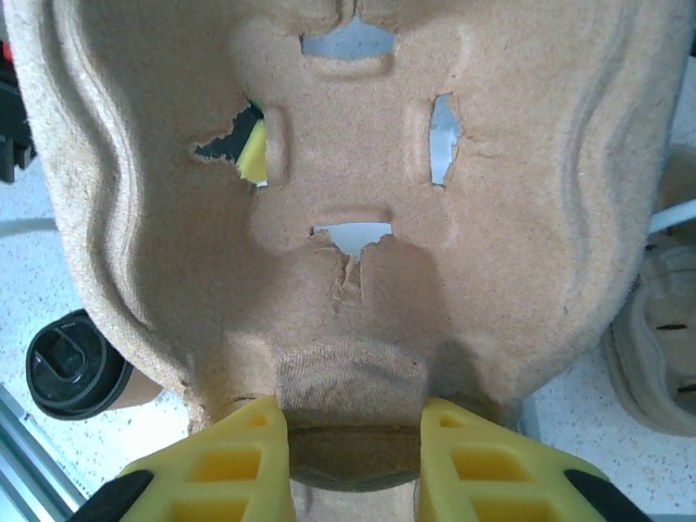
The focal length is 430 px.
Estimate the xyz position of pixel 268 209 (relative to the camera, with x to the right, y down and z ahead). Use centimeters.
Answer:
(-1.9, -1.3, 9.9)

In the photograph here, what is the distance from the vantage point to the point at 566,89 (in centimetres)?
7.1

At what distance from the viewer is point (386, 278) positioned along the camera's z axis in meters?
0.09

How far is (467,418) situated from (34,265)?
56.7 cm

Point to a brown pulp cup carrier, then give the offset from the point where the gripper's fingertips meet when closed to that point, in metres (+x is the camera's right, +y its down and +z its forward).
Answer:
(359,164), offset (0.001, -0.058, 0.007)

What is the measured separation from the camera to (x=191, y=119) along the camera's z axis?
8.0cm

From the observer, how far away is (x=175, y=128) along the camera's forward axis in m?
0.08

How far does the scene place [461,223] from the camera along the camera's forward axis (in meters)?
0.10

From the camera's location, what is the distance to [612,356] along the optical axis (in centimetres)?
31.2

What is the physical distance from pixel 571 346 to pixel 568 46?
0.174 ft

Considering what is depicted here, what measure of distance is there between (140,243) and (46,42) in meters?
0.03

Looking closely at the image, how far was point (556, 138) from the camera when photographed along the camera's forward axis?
0.07 meters

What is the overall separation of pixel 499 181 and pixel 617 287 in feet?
0.10

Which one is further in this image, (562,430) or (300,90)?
(562,430)

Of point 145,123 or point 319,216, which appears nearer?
point 145,123

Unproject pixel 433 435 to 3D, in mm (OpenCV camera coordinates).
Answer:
(14, 29, 73)

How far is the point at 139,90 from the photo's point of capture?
0.07 metres

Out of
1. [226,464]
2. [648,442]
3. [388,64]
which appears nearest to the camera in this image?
[226,464]
